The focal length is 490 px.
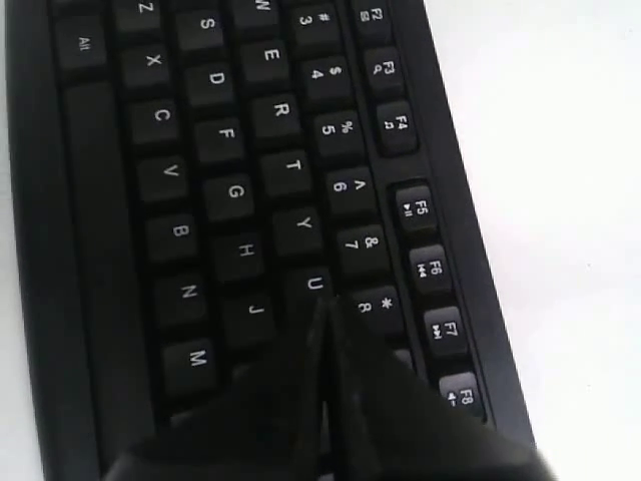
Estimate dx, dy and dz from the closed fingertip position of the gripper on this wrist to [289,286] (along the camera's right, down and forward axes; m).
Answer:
(-0.011, -0.014, 0.030)

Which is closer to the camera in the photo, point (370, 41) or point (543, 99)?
point (370, 41)

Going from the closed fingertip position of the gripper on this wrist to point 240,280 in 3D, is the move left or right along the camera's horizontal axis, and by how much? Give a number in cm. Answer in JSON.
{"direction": "left", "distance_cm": 2.6}

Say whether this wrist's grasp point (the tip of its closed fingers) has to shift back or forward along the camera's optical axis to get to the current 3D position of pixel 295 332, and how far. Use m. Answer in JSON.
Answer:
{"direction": "back", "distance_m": 0.025}

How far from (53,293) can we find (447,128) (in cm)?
13.4

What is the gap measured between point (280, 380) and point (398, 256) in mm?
84

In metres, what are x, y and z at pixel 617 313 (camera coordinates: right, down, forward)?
(0.103, 0.032, 0.173)

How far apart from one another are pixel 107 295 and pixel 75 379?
26mm

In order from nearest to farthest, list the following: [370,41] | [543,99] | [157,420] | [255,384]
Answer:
[255,384]
[157,420]
[370,41]
[543,99]

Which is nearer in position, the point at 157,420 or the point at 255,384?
the point at 255,384

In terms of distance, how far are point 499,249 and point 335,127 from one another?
0.238 feet

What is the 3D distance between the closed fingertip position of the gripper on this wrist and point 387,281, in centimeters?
4.0

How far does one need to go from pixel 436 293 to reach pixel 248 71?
9.2cm

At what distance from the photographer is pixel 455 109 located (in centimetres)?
18.3

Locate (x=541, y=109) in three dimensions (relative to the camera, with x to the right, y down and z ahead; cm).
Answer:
(8.2, -4.1, 18.4)

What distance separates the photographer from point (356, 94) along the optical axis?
6.43 inches

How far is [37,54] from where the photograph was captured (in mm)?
164

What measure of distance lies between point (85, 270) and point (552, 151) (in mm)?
164

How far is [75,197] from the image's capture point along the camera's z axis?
0.155 m

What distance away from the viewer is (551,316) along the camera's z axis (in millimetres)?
172

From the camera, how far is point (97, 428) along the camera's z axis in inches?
5.64

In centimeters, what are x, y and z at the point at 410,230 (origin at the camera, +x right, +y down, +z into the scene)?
(2.8, 0.3, 15.3)

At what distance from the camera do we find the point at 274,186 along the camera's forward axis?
0.155 meters

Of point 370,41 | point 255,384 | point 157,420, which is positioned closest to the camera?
point 255,384

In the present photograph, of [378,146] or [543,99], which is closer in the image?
[378,146]

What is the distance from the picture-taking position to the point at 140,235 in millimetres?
153

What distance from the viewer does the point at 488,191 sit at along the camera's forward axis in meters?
0.178
